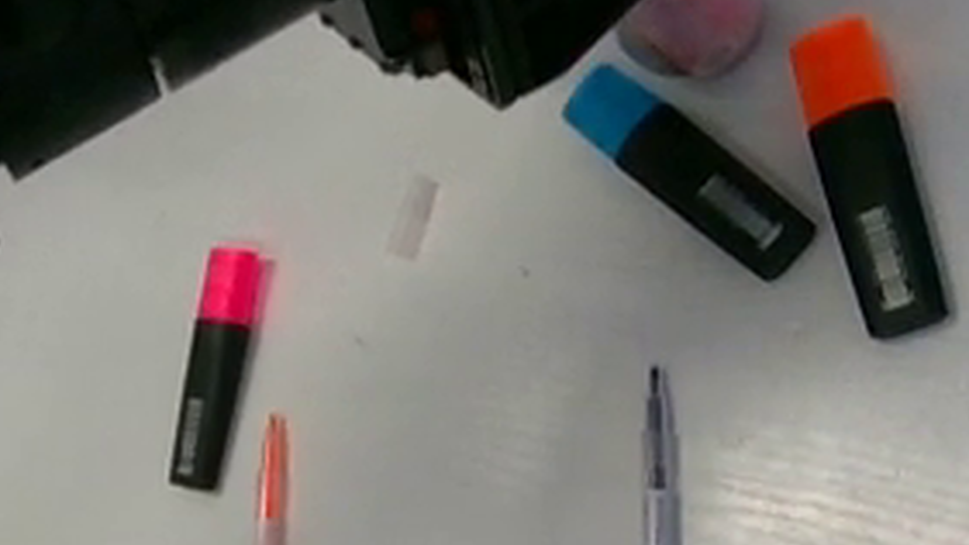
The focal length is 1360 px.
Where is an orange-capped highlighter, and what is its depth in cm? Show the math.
Location: (846, 91)
Edges: (827, 190), (913, 166)
Apparent size = sqrt((913 - 827)^2 + (190 - 166)^2) = 89 px
True size: about 2.6 cm
Distance from the camera = focal length * true size / apparent size = 1360 * 2.6 / 89 = 39.7 cm
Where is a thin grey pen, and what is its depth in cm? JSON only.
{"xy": [660, 453], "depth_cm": 46.2}
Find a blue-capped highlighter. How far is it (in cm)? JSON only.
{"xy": [615, 112], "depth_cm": 48.0}
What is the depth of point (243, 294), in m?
0.584
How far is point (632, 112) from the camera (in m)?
0.476
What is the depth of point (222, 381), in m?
0.580
